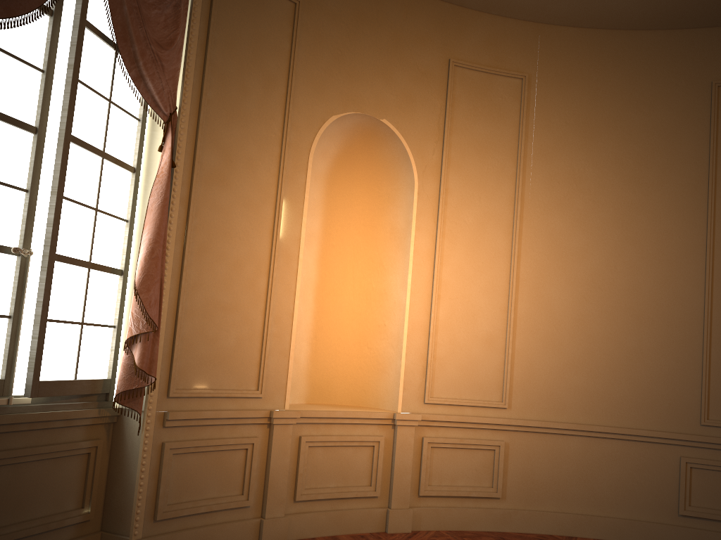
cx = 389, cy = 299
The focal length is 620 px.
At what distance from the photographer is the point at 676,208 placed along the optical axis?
5.14 m

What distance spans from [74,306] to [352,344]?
89.2 inches

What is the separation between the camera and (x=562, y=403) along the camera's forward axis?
509 centimetres

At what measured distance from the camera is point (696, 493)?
488 centimetres

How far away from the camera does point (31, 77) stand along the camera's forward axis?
3.11 meters

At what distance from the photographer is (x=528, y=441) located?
505 centimetres

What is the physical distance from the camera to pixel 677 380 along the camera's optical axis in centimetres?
500

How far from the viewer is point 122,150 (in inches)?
143

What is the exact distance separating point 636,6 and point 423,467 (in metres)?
4.05

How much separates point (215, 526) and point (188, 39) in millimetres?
3007

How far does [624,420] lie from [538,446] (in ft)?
2.36

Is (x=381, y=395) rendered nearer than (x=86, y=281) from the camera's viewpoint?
No

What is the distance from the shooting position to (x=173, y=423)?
12.1 ft

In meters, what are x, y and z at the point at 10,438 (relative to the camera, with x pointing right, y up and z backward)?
(-1.87, -0.69, -3.08)

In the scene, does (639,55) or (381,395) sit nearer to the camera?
(381,395)

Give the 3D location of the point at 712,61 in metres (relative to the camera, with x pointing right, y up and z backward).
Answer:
(2.69, 1.98, -5.19)

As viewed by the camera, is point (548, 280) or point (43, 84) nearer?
point (43, 84)

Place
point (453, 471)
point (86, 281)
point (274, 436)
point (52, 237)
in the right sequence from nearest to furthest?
point (52, 237) → point (86, 281) → point (274, 436) → point (453, 471)

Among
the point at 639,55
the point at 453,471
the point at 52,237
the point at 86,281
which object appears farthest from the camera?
the point at 639,55

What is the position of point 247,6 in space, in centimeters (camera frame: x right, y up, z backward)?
(-94, 194, -413)

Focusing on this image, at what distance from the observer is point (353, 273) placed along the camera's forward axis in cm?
514

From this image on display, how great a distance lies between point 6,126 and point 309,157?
77.0 inches

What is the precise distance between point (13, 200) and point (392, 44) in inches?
120
